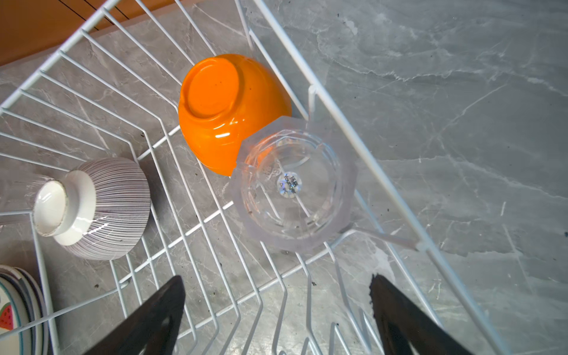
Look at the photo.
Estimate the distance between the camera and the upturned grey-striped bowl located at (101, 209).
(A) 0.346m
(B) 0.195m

(B)

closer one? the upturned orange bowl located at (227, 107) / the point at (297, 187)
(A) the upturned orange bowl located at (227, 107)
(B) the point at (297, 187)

(B)

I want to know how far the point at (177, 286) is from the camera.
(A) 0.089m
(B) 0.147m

(A)

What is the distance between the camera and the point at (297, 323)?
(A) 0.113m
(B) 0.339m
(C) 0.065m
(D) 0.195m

(D)

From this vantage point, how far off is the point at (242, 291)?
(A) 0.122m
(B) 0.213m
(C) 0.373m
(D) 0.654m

(B)

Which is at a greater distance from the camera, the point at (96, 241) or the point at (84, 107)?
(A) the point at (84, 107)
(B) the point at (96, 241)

(A)

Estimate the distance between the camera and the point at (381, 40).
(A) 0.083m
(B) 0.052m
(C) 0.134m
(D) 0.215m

(D)

